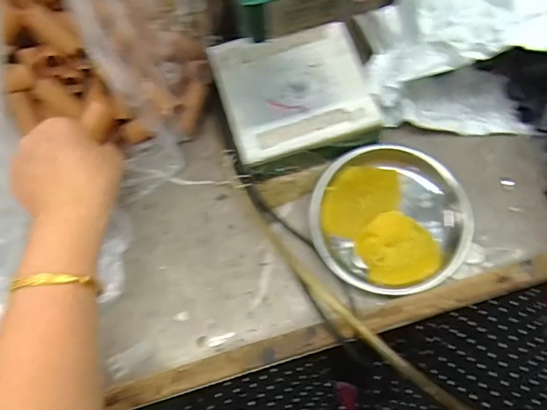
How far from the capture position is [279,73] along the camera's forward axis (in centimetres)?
41.5

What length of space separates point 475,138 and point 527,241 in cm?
10.3

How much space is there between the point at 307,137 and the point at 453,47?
5.23 inches

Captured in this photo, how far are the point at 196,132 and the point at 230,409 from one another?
0.274 metres

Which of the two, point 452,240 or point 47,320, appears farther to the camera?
point 452,240

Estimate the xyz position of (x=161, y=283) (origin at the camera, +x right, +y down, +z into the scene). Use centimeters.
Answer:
(-9.7, 6.8, 40.4)

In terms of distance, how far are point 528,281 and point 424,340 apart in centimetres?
15.2

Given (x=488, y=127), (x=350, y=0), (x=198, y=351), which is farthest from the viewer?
(x=488, y=127)

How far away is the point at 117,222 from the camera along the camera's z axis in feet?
1.357

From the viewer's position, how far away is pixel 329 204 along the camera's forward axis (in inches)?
16.13

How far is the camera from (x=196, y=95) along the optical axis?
43.2 centimetres

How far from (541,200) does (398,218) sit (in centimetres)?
12.9

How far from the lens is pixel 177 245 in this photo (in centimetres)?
41.5

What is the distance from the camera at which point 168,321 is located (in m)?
0.393

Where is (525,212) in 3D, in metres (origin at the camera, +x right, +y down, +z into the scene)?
(0.223, 0.007, 0.414)

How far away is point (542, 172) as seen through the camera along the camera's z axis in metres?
0.426

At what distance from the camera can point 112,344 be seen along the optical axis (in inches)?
14.96

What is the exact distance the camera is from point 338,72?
410 mm

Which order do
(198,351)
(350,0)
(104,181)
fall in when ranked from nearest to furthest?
(350,0)
(104,181)
(198,351)

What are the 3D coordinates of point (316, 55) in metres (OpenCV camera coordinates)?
(0.038, -0.133, 0.416)

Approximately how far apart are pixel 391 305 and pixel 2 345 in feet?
0.889

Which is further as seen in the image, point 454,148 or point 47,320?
point 454,148
